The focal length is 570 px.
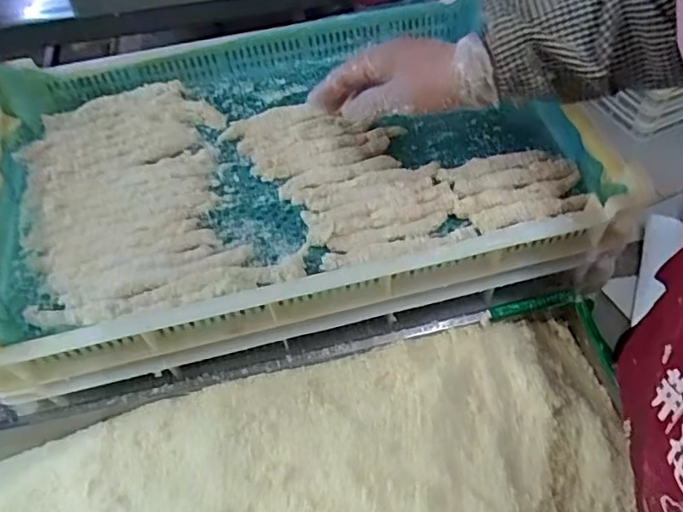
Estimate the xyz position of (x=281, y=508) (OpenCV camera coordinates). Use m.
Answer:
(-0.048, 0.203, 0.453)

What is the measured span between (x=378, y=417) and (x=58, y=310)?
0.28 metres

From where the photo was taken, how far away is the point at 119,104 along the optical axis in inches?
27.15

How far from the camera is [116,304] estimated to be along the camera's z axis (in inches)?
19.75

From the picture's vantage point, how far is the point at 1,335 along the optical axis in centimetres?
47.2

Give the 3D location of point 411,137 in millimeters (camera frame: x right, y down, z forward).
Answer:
(76, -126, 625)

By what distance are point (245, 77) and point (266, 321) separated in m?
0.35

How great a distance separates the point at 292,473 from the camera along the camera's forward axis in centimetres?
46.1

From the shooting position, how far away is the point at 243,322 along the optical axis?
19.28 inches

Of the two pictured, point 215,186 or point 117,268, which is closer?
point 117,268

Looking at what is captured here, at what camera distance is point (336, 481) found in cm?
44.8

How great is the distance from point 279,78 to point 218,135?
0.382ft

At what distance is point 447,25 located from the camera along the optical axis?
723 mm

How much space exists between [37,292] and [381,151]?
34.8 centimetres

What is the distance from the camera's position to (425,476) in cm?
44.3

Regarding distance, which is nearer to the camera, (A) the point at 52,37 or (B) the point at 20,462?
(B) the point at 20,462

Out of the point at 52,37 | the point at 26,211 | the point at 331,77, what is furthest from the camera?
the point at 52,37

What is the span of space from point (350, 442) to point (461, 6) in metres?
0.53

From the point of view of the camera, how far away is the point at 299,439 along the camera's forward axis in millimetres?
474

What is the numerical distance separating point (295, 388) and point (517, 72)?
1.046ft

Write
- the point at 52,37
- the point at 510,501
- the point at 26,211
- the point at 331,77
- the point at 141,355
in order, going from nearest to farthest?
the point at 510,501 → the point at 141,355 → the point at 331,77 → the point at 26,211 → the point at 52,37

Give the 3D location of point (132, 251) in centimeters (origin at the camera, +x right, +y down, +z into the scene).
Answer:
(-18.7, -0.3, 54.1)

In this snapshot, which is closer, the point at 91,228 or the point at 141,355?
the point at 141,355
